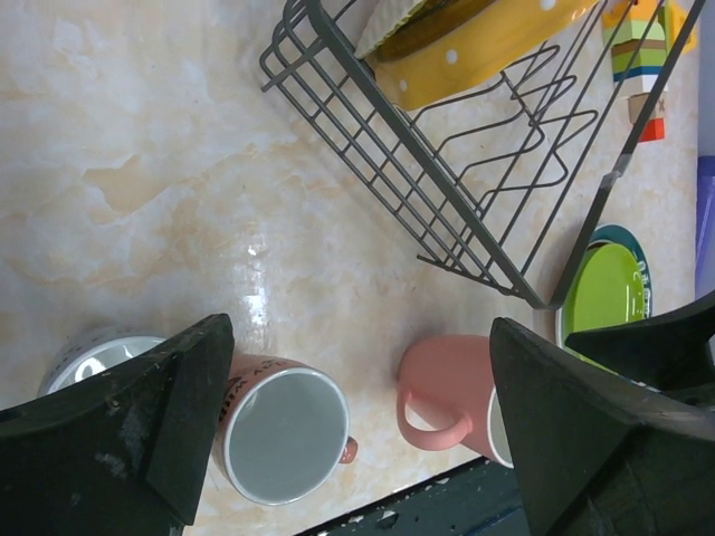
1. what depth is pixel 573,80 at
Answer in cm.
48.3 centimetres
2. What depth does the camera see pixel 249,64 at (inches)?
12.1 inches
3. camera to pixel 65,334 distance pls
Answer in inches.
10.0 inches
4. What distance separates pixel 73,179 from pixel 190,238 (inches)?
2.7 inches
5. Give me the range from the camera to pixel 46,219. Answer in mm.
248 millimetres
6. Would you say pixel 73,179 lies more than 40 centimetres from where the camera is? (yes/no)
no
